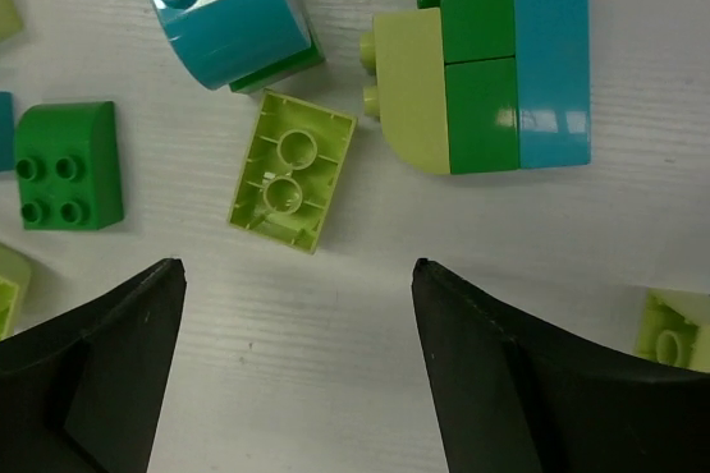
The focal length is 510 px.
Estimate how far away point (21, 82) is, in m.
0.199
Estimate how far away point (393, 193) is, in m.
0.181
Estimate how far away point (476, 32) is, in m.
0.139
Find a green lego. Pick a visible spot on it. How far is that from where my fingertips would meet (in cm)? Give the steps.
Where the fingertips would meet: pixel (296, 271), depth ≈ 14.9 cm
Green lego: pixel (68, 171), depth ≈ 18.2 cm
Ahead = object depth - fingertip depth = 18.2 - 14.9 = 3.3 cm
Right of the fingertips ≈ -8.3 cm
Down from the fingertips ≈ -3.1 cm
Distance = √(ahead² + right² + down²) = √(3.3² + (-8.3)² + (-3.1)²) = 9.5 cm
